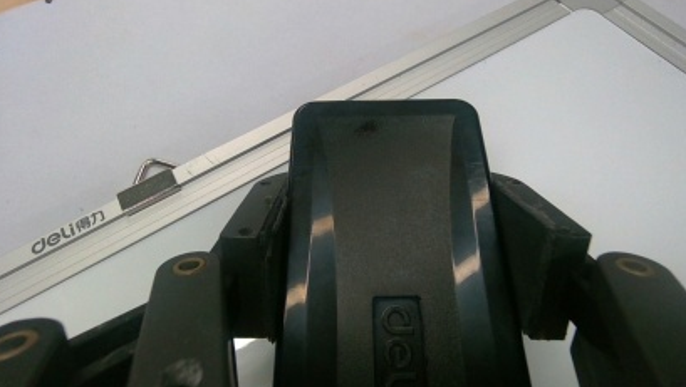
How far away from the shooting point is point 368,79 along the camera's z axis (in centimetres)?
13.8

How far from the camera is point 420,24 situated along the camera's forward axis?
162 mm

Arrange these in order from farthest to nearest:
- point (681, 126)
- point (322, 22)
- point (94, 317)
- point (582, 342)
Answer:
point (322, 22), point (681, 126), point (94, 317), point (582, 342)

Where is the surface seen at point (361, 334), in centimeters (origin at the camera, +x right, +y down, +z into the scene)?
(0.3, 2.6, 6.7)

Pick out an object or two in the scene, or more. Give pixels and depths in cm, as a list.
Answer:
- black eraser (381, 247): 7.5 cm

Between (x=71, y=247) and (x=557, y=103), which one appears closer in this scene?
(x=71, y=247)

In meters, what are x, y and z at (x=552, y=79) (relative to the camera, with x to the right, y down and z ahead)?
(0.080, -0.043, 0.137)

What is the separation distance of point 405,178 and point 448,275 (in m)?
0.024

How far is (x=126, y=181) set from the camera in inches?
5.18

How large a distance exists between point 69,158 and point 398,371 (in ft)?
0.468

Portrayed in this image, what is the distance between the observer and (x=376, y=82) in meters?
0.136

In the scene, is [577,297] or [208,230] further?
[208,230]

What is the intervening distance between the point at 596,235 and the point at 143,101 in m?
0.170

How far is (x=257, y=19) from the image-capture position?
168mm

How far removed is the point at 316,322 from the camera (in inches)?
2.72

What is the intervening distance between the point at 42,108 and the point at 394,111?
0.148m

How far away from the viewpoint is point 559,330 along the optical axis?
6.9 centimetres

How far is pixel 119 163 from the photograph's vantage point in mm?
135
